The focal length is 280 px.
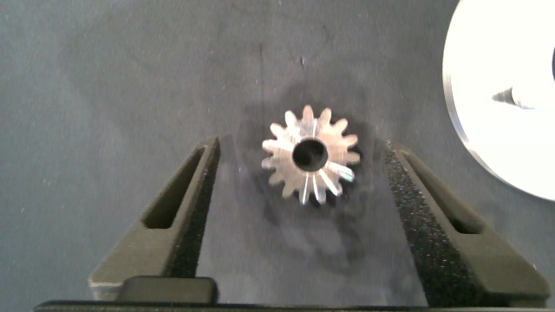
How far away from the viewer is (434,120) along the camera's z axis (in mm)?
141

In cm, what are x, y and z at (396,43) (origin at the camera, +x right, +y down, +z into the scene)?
(5.8, -5.5, 13.6)

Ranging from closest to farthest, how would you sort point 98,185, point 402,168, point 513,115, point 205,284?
point 205,284 → point 402,168 → point 513,115 → point 98,185

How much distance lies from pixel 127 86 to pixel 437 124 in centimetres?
16.0

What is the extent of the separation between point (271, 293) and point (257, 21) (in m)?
0.15

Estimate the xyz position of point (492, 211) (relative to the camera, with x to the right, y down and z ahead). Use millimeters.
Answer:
(113, 30, 147)

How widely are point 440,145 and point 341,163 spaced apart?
0.200 feet

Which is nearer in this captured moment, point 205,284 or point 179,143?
point 205,284

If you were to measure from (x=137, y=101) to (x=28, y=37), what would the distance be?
65 mm

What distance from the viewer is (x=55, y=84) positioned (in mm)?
147

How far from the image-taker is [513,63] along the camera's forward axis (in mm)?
130

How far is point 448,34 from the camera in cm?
13.1

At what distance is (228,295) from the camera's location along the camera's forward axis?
6.33 inches

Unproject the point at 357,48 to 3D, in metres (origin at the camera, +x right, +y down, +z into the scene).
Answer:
(0.039, -0.053, 0.137)

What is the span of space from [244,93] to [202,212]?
2.79 inches

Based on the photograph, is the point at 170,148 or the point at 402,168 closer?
the point at 402,168

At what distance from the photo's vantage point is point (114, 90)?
14.6cm

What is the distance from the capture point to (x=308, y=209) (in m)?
0.15

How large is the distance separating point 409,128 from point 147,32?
141 mm

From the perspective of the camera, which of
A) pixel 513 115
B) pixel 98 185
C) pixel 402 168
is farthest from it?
pixel 98 185

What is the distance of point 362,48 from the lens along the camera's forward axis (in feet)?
0.45

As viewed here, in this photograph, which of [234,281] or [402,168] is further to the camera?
[234,281]

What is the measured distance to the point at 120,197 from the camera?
0.508 ft
